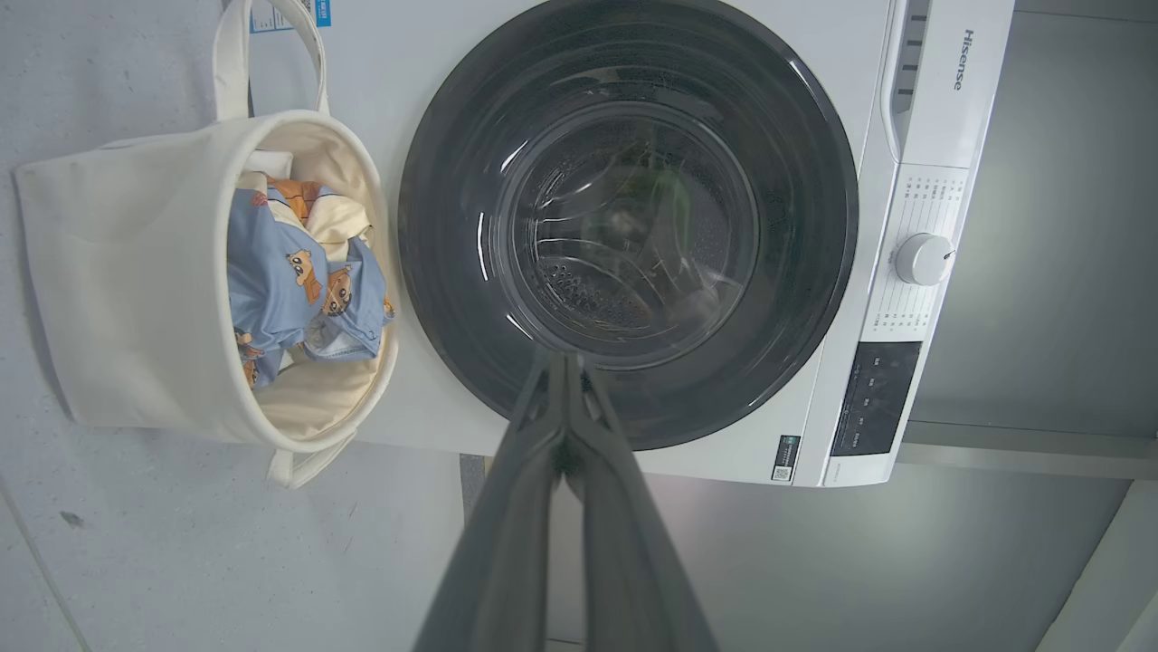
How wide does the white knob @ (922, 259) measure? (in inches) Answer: About 2.0 inches across.
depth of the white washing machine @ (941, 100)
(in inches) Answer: It's about 16.6 inches away.
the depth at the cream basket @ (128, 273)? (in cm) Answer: 31.4 centimetres, roughly.
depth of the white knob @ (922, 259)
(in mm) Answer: Close to 454 millimetres.
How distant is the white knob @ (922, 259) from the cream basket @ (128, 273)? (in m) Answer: 0.707 metres or so.
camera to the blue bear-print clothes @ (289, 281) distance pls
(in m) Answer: It's 0.347 metres away.
